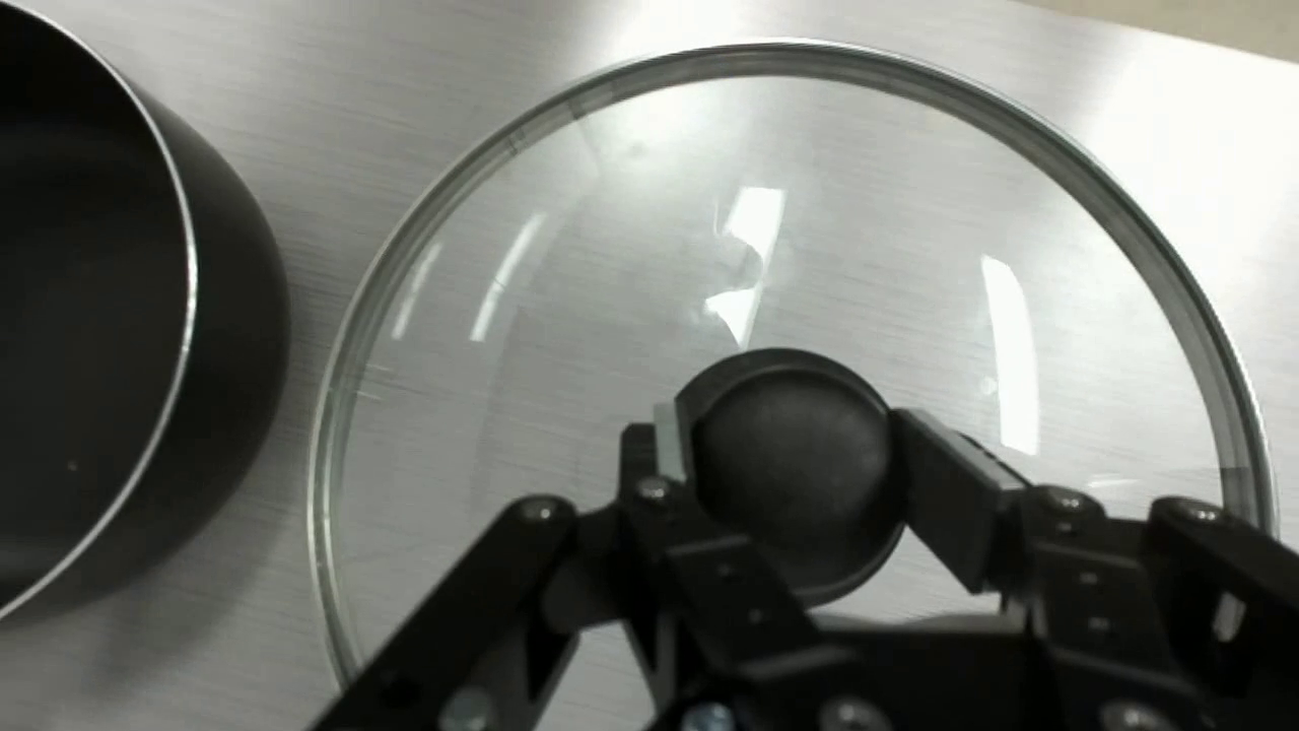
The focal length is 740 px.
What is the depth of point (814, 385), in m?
0.159
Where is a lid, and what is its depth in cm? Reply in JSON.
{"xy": [787, 194], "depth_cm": 37.8}
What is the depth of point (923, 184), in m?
0.379
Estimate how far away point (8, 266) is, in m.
0.364
